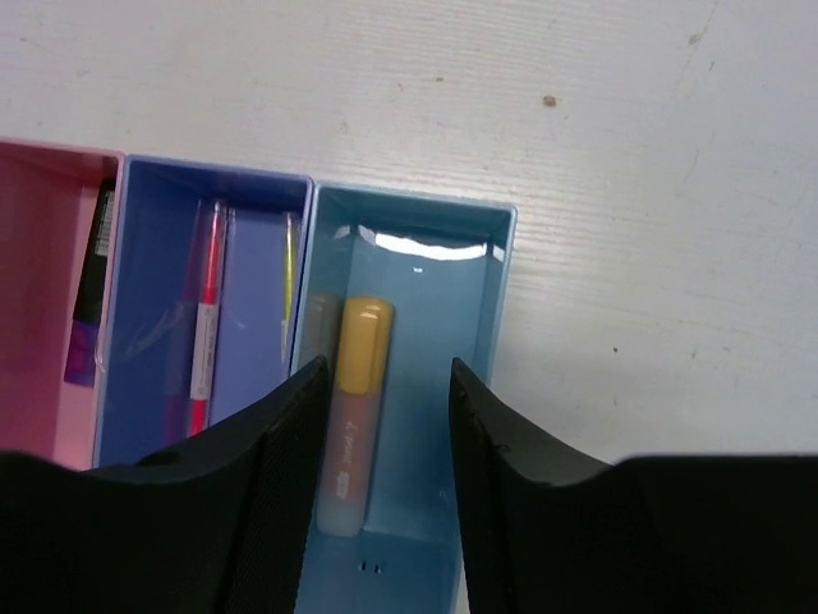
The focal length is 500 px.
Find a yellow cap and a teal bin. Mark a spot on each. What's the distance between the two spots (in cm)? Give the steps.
Yellow cap: at (367, 316), depth ≈ 23.5 cm
Teal bin: at (430, 256), depth ≈ 24.9 cm
Offset in the image plane ≈ 4.2 cm
Depth offset = 24.9 − 23.5 = 1.4 cm
Distance = √(offset in the image plane² + depth offset²) = √(4.2² + 1.4²) = 4.4 cm
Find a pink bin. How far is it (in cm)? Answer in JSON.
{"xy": [49, 182], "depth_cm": 24.2}
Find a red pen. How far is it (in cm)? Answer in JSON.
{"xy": [214, 250], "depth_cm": 25.2}
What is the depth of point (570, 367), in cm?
24.8
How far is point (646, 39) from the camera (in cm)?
23.9
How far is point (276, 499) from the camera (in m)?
0.088
